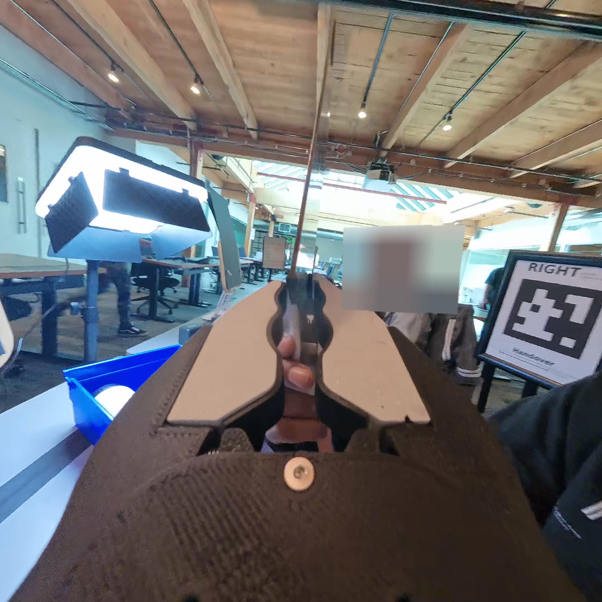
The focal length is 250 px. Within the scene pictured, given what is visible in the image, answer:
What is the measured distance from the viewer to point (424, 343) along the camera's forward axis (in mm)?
1049

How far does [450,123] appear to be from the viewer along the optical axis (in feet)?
12.823

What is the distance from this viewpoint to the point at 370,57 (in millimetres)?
2955

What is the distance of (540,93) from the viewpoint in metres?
2.849

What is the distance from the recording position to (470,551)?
41mm

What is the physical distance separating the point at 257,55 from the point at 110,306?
12.570 ft

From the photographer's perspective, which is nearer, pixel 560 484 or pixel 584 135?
pixel 560 484

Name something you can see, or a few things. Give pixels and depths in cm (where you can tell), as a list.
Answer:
- blue bin (94, 387)
- strip (309, 163): 11.1 cm
- white table (26, 440): 40.5 cm
- dark sleeve (553, 456): 29.4 cm
- white roll (114, 399): 42.7 cm
- lit studio lamp (120, 211): 37.6 cm

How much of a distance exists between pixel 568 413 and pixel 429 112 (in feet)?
15.689

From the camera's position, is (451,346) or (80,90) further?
(80,90)

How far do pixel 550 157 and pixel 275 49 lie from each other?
14.264 feet

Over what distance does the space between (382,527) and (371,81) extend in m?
4.406

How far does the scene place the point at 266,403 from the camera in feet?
0.226

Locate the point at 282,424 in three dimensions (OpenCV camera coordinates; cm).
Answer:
(-1.3, 9.0, 18.4)

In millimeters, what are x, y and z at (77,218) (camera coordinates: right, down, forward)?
(-361, -133, 408)

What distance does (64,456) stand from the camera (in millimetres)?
386

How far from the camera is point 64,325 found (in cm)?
263.2

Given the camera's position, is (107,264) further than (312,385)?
Yes
